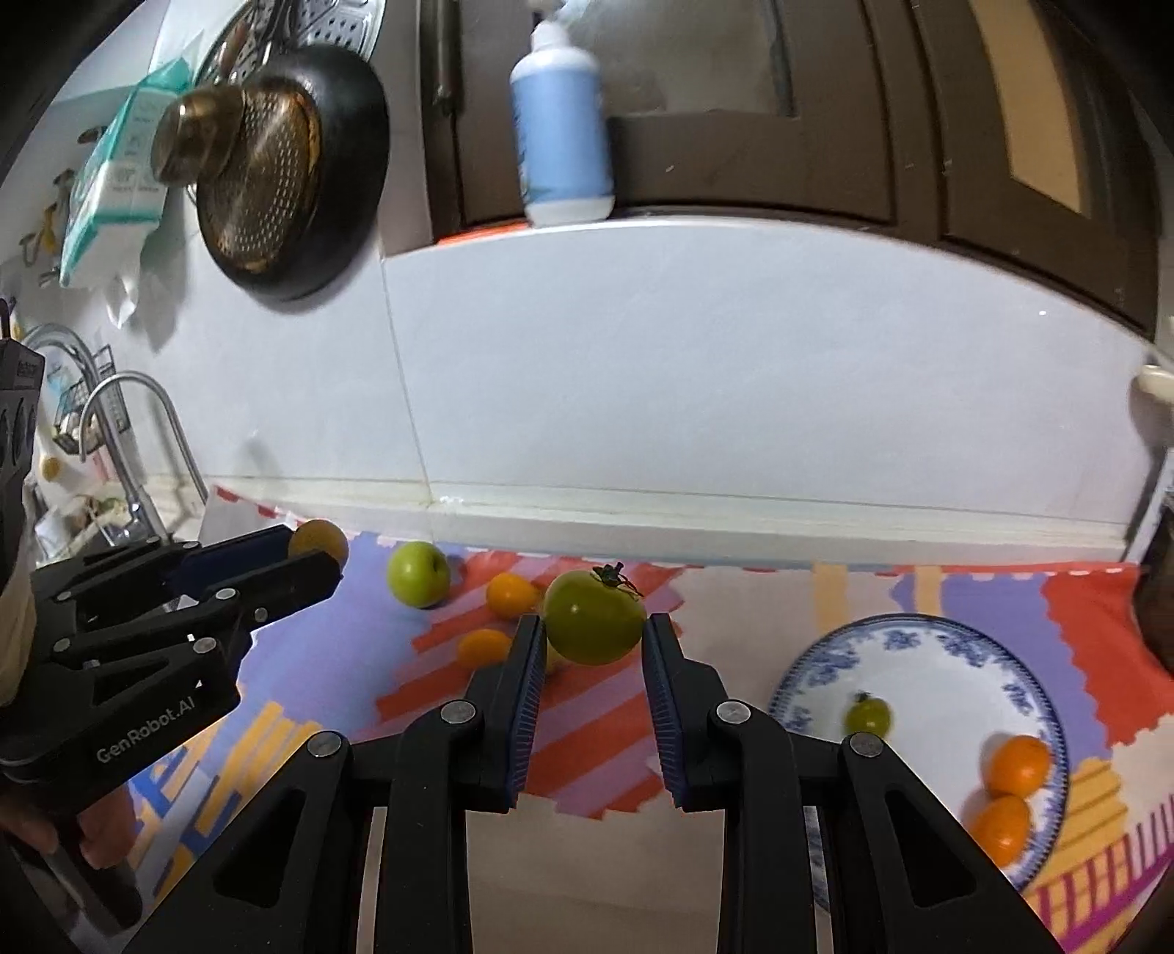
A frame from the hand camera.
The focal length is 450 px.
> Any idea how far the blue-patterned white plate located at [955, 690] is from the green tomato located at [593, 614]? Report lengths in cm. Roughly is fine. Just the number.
26
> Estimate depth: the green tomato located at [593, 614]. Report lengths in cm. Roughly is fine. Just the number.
11
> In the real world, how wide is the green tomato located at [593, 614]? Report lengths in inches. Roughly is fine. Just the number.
1
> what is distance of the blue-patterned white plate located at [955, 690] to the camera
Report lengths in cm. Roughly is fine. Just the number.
20
